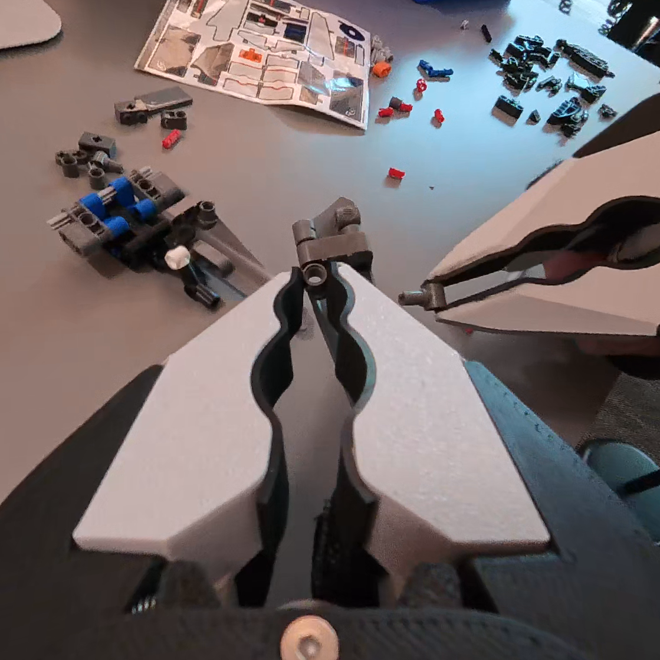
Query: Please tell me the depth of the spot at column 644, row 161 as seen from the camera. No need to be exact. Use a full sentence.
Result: The depth of the spot at column 644, row 161 is 16 cm.
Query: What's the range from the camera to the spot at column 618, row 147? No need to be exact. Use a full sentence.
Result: The spot at column 618, row 147 appears at a camera distance of 16 cm.
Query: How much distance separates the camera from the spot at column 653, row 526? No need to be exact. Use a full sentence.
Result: The depth at the spot at column 653, row 526 is 107 cm.
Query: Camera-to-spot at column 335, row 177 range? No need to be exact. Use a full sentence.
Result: The camera is separated from the spot at column 335, row 177 by 29 cm.
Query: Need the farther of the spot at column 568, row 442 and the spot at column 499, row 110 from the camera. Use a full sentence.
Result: Comparing the spot at column 568, row 442 with the spot at column 499, row 110, the object at greater depth is the spot at column 499, row 110.
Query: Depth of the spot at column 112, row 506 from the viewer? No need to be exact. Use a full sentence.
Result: The range from the camera to the spot at column 112, row 506 is 7 cm.
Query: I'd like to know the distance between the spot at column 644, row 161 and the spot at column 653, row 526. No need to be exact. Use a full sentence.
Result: The straight-line distance between the spot at column 644, row 161 and the spot at column 653, row 526 is 118 cm.
